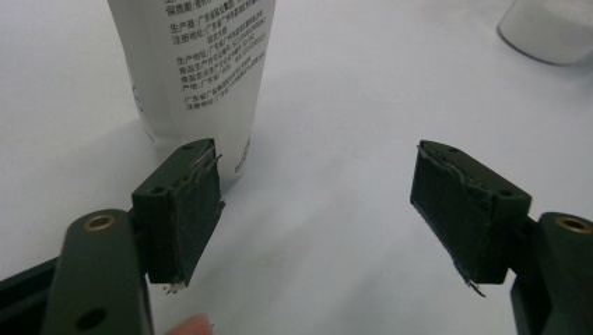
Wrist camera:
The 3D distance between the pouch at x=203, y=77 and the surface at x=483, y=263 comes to 10.3 cm.
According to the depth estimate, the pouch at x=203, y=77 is 10.8 cm from the camera.
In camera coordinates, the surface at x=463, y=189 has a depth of 7.9 cm.
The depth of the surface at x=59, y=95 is 16.3 cm.
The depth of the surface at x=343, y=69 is 22.2 cm.
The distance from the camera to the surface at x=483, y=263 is 7.5 cm.
